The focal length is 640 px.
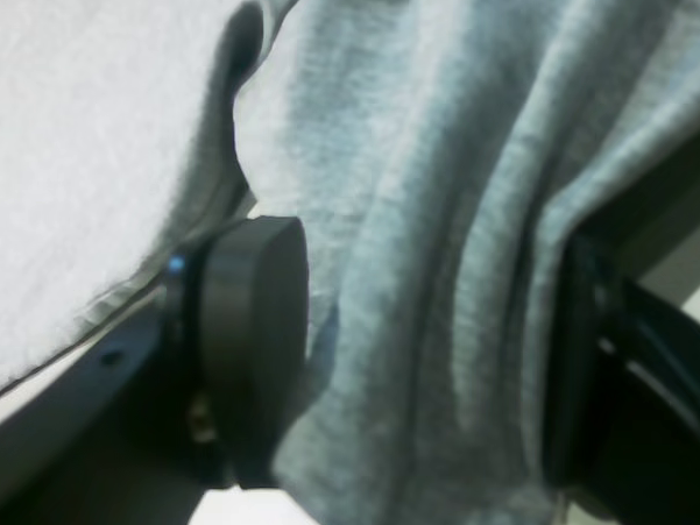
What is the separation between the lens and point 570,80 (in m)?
0.109

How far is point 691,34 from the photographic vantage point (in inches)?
4.27

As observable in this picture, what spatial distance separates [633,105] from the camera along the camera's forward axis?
109 millimetres

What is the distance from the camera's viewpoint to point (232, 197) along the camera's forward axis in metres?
0.217

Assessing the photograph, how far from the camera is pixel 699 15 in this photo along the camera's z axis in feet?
0.356

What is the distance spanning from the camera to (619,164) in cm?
10.4

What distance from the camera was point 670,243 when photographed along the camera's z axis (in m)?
0.112

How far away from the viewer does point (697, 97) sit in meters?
0.101

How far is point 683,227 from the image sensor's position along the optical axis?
11.1 cm
